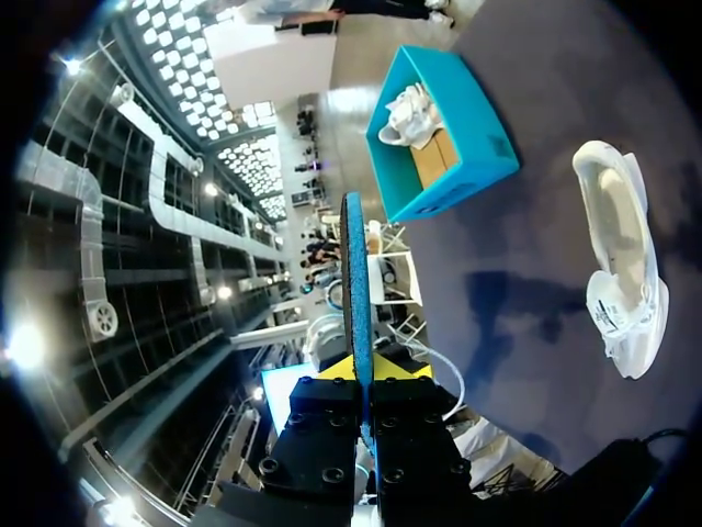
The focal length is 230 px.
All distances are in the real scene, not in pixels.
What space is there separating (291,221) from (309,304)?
2876 millimetres

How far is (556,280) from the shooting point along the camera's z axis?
0.953ft

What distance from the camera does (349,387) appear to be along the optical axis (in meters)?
0.087

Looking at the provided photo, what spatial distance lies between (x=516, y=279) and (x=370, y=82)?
3.250 m

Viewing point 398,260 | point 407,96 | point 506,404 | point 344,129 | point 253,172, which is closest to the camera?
point 407,96

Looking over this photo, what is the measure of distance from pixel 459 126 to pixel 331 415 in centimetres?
37.1

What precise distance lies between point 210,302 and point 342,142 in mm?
5631

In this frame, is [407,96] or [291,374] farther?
[291,374]

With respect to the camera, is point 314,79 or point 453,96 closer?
point 453,96

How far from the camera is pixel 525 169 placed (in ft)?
0.978

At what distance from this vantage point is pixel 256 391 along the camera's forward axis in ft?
20.239

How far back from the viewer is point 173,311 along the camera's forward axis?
4101mm

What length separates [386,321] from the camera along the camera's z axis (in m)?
3.433

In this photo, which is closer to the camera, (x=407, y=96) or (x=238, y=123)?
(x=407, y=96)

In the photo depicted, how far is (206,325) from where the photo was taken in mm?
5312

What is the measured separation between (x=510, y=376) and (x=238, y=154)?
854.1 centimetres

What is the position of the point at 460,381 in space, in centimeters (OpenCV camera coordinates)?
(31.3, 37.3, 66.4)

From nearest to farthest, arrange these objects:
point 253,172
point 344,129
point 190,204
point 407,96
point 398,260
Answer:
1. point 407,96
2. point 398,260
3. point 344,129
4. point 190,204
5. point 253,172

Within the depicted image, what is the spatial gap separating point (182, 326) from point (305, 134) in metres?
6.735

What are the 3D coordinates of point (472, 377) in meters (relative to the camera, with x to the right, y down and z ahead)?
(0.329, 0.333, 0.610)

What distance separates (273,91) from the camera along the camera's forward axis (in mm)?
4095

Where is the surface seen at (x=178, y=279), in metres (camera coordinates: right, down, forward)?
(-4.803, 0.241, 4.451)

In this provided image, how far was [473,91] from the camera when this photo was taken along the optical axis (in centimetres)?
29.7
